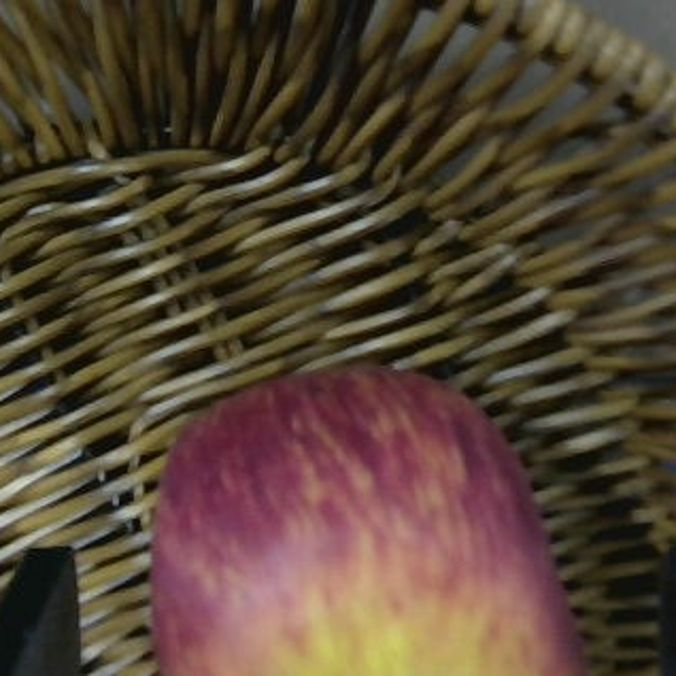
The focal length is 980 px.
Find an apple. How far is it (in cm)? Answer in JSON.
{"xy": [362, 606], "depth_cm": 11.0}
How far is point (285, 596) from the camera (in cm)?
11.2
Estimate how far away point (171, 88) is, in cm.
15.1
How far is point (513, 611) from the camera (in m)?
0.114
